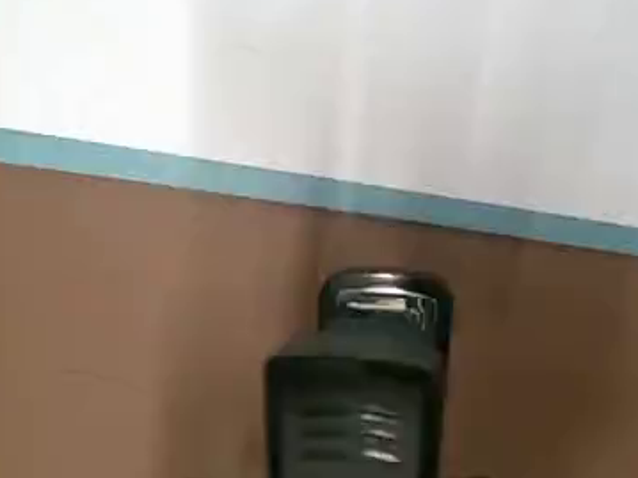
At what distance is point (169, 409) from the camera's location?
0.215 meters

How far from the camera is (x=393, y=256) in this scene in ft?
0.676

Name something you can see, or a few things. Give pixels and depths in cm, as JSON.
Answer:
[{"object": "paper", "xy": [482, 18], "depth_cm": 19.7}, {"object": "small black stapler", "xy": [352, 462], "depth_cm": 12.2}]

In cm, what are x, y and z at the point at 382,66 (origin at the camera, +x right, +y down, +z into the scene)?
(1.9, -4.9, 20.0)

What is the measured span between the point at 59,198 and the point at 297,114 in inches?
2.97

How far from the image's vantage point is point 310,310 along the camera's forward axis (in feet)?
0.684

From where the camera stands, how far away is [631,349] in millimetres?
202

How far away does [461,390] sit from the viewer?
0.207m

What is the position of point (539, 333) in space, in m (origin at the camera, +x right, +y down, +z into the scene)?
(0.067, 0.029, 0.204)

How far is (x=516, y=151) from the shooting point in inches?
7.84

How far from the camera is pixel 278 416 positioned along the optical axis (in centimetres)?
12.4

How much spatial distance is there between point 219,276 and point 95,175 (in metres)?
0.047

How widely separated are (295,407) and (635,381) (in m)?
0.130

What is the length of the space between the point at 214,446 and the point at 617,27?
174 millimetres

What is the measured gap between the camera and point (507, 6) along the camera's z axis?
0.644 ft
